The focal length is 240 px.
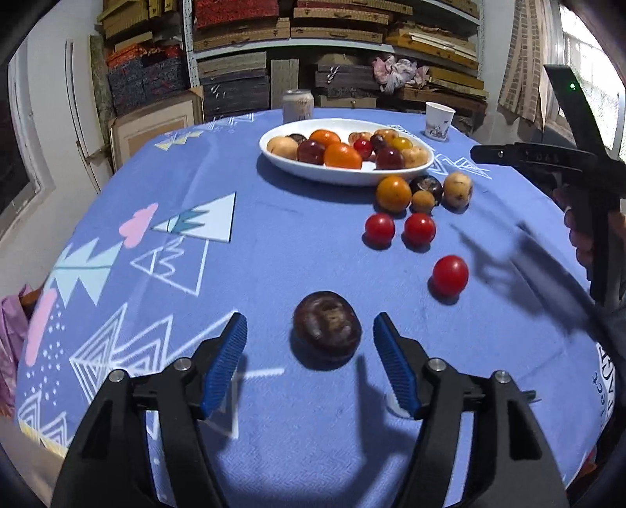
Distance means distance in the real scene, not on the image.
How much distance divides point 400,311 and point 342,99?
143.0cm

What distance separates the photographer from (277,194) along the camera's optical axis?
27.2 centimetres

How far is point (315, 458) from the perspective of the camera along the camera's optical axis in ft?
0.32

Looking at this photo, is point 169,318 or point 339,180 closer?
point 169,318

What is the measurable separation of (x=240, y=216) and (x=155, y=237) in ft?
0.33

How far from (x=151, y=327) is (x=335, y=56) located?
5.026 feet

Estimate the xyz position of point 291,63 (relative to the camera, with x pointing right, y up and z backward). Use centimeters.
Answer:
(-10.1, 110.7, -103.5)

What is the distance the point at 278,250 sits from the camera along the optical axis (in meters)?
0.21

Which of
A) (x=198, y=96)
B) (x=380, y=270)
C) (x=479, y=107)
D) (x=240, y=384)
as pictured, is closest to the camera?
(x=240, y=384)

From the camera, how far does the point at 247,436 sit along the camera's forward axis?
0.343ft

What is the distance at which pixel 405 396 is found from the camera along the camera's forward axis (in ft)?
0.23

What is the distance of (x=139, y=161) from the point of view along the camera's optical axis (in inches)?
15.67

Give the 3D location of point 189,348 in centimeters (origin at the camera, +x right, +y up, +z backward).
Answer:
(-8.3, -6.3, -14.2)

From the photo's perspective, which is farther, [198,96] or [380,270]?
[198,96]

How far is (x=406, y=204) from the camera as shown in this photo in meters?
0.23

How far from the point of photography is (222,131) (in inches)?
19.05

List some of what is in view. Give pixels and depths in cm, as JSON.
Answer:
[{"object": "dark plum", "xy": [327, 330], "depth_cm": 12.8}]

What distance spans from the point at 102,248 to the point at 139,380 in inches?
9.80
